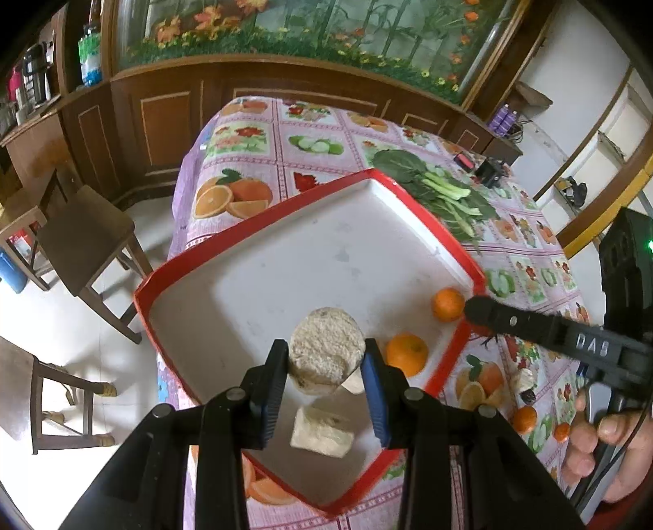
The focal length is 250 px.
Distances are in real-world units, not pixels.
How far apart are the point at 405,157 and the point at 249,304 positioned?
33.6cm

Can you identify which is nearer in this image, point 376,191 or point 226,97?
point 376,191

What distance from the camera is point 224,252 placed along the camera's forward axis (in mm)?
192

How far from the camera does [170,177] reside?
3.429 ft

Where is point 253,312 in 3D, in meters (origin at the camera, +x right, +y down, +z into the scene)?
(-0.055, 0.035, 0.182)

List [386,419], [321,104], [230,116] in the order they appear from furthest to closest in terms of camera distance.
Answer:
[321,104]
[230,116]
[386,419]

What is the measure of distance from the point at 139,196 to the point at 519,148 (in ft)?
7.941

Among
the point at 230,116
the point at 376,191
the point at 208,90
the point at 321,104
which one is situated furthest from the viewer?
the point at 321,104

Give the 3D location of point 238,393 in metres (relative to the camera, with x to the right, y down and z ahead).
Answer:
(-0.030, 0.044, 0.075)

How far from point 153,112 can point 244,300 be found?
109.9 centimetres

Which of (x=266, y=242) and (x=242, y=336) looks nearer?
(x=242, y=336)

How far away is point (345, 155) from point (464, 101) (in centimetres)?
133.1

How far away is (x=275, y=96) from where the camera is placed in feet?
2.918

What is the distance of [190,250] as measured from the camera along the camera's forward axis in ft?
0.533

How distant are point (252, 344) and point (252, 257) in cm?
7.5

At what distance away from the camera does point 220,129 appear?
1.044ft

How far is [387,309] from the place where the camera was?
222 millimetres

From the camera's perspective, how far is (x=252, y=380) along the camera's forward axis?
8.7 cm

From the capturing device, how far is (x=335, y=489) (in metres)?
0.125

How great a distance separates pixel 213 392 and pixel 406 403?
12.8 centimetres

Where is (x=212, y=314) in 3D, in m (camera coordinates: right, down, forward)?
(-0.084, 0.035, 0.169)

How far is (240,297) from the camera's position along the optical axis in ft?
0.607

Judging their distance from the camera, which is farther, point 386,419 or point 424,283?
point 424,283
